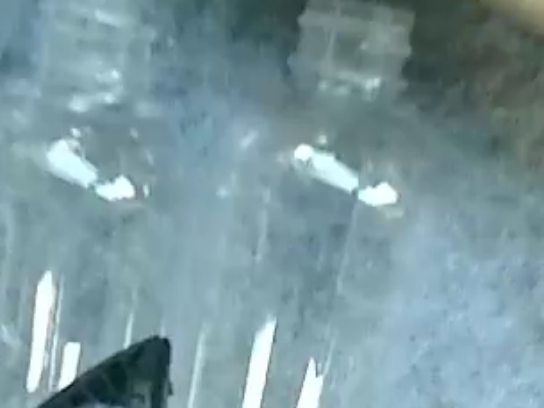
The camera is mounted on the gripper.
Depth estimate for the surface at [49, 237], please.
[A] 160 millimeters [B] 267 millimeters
A

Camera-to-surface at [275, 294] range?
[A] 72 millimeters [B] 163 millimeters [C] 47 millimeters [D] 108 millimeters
B

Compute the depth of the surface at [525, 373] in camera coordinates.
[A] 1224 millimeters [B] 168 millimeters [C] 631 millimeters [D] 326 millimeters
B

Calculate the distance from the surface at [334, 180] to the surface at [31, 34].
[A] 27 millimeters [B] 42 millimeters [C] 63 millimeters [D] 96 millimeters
C

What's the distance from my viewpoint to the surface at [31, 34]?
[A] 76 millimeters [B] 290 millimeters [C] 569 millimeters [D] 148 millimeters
D

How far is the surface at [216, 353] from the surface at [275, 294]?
18 millimeters.

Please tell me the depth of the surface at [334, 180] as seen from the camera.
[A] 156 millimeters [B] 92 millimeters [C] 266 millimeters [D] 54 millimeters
A

